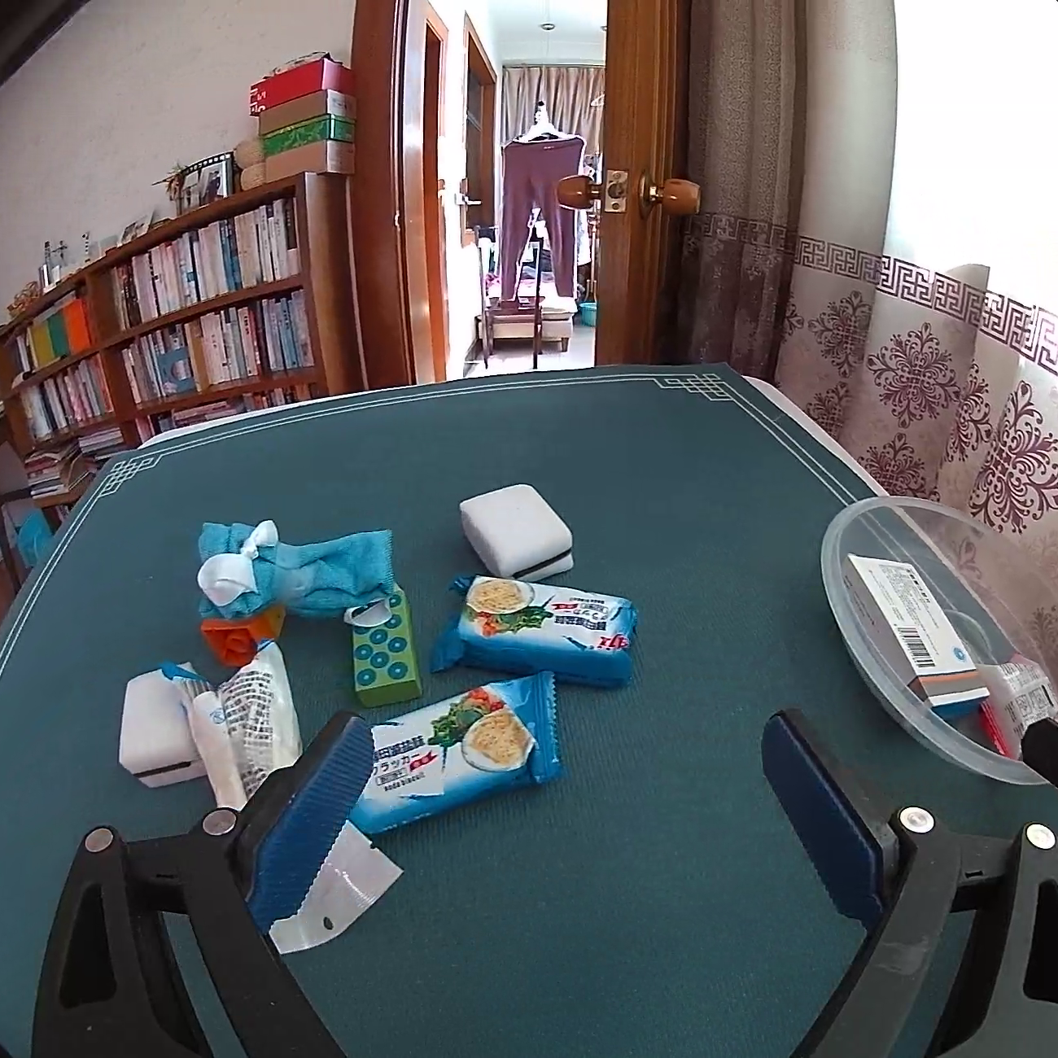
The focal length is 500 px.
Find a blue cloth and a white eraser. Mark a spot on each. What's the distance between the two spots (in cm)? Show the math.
Blue cloth: pixel (325, 578), depth ~ 21.9 cm
White eraser: pixel (515, 531), depth ~ 27.1 cm
Offset in the image plane ~ 9.1 cm
Depth offset = 27.1 - 21.9 = 5.2 cm
Total distance = sqrt(offset in the image plane**2 + depth offset**2) = sqrt(9.1**2 + 5.2**2) = 10.5 cm
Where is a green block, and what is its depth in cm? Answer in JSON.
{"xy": [384, 652], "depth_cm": 22.4}
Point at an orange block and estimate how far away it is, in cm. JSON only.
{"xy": [234, 640], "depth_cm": 21.7}
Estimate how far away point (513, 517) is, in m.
0.279
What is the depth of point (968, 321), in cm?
41.1
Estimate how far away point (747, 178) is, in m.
0.620
